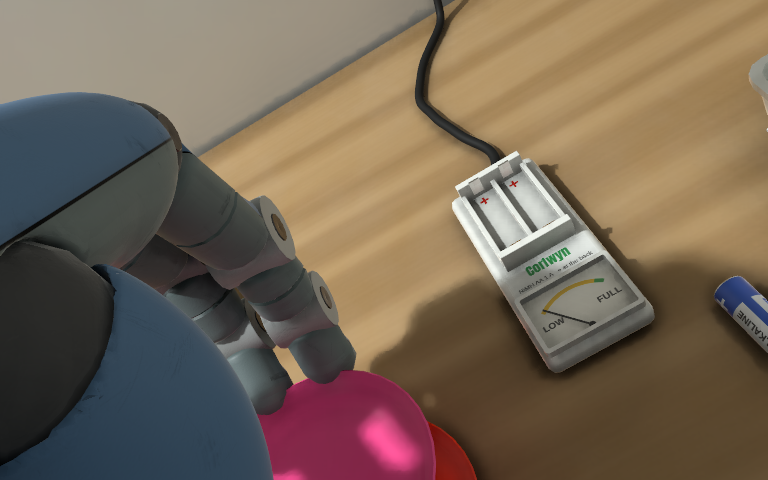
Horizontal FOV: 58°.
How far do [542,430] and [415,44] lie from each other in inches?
12.67

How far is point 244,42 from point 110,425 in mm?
450

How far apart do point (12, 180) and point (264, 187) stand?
0.38 metres

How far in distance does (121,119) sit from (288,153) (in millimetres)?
341

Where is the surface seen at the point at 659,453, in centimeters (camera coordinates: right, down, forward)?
(10.7, 8.3, 26.9)

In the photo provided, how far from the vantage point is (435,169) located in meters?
0.42

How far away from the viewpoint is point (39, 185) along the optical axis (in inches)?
4.75

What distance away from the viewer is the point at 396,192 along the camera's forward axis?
427mm

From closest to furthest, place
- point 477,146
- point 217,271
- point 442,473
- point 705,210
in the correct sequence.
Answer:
point 217,271 → point 442,473 → point 705,210 → point 477,146

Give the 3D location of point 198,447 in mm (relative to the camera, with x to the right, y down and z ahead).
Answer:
(-31, 35, 117)

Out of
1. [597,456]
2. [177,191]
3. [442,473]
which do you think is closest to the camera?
[177,191]

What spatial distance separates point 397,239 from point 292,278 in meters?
0.15

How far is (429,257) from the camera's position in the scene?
383mm

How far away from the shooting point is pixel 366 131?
478 mm

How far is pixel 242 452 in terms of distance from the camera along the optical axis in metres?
0.13

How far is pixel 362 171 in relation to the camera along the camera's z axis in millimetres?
453

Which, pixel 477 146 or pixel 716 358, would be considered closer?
pixel 716 358

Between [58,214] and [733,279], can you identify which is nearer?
[58,214]

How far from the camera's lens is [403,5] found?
1.758ft

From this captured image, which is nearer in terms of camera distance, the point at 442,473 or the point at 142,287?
the point at 142,287

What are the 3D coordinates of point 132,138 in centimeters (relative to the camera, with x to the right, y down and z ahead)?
(-5.9, -2.4, 16.1)

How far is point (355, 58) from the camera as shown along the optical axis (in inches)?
21.75

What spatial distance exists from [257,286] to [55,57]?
0.32 m
